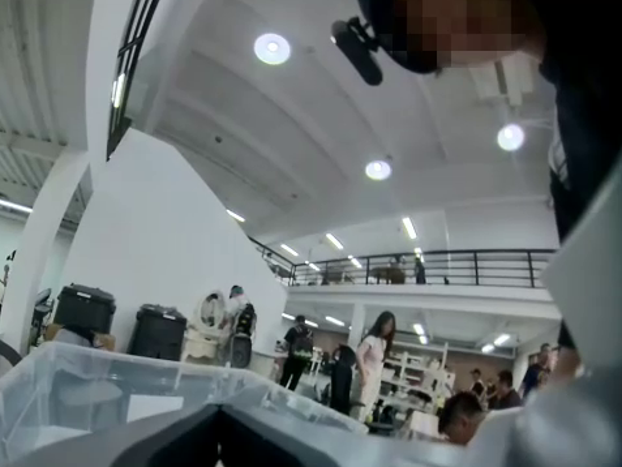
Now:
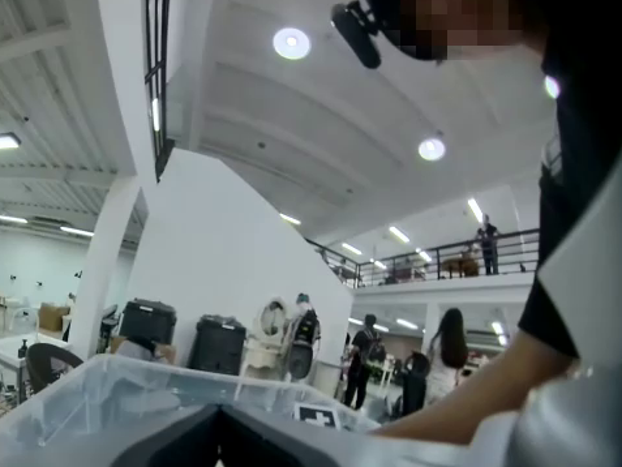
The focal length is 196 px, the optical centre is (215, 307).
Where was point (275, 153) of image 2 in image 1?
[230, 149]
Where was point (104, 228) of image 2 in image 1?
[45, 205]
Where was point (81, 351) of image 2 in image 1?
[13, 340]
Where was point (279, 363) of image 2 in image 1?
[219, 353]
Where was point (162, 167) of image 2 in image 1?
[113, 146]
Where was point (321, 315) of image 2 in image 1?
[257, 309]
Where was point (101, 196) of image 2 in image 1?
[44, 168]
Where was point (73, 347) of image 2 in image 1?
[5, 336]
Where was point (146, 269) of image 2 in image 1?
[85, 253]
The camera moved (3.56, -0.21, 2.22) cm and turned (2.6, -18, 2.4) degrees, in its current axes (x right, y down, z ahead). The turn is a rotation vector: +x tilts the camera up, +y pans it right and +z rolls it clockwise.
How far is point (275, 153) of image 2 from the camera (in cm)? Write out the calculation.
Match in image 1: (230, 149)
Lens distortion: too large to triangulate
Depth ≈ 493.5 cm
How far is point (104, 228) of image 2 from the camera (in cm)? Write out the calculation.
Match in image 1: (45, 205)
Lens distortion: too large to triangulate
Depth ≈ 178.0 cm
